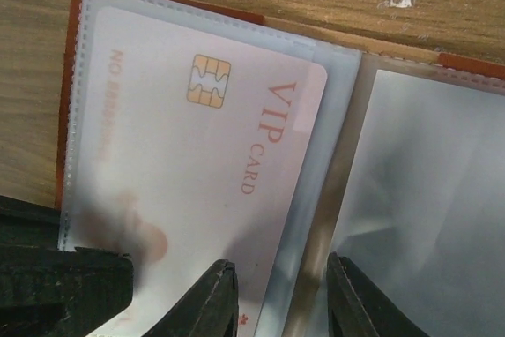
<question>how far is the white credit card at x=191, y=167 in front of gripper along the direction its pointing
Answer in centimeters.</question>
<answer>For the fingertips to be even with the white credit card at x=191, y=167, the arm must advance 0.7 centimeters.</answer>
<question>Is the empty sleeve at x=456, y=211 to your left, gripper-wise? Write 1 for yes and 0 for no.</question>
<answer>0</answer>
<question>Before grasping the white credit card at x=191, y=167, should you move the gripper right? Write 1 for yes and 0 for no.</question>
<answer>0</answer>
